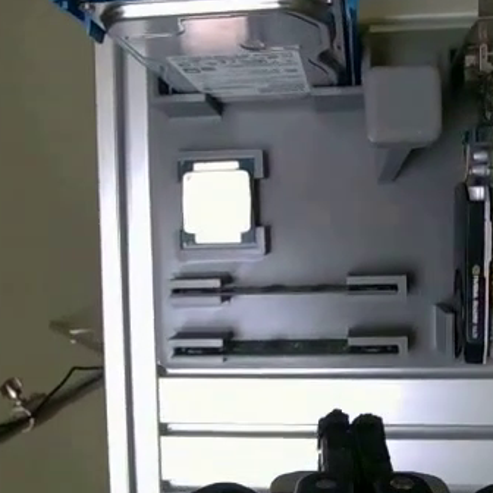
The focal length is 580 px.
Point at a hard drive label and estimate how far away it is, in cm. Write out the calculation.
Location: (266, 74)
Endpoints: (185, 79), (303, 71)
Size in the image = sqrt((303 - 185)^2 + (79 - 71)^2) = 118 px
Actual size: about 6.3 cm
Distance = focal length * actual size / size in the image = 580 * 6.3 / 118 = 31.0 cm
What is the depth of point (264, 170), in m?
0.359
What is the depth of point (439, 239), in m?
0.351
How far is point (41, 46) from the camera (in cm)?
126.4
